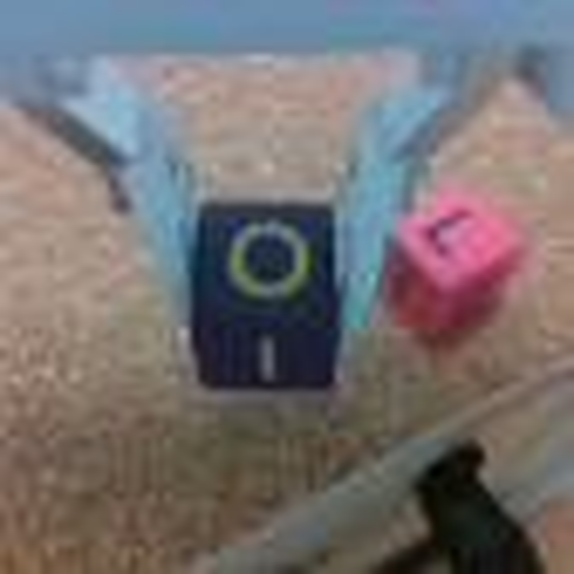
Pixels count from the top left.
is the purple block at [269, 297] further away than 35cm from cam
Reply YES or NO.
NO

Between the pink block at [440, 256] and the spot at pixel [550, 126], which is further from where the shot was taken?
the spot at pixel [550, 126]

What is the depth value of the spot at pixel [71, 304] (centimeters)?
25.0cm

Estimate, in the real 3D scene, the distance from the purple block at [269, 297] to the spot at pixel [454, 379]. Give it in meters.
0.095m

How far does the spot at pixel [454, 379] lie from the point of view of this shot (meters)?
0.240m

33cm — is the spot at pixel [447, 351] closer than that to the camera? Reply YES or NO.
YES

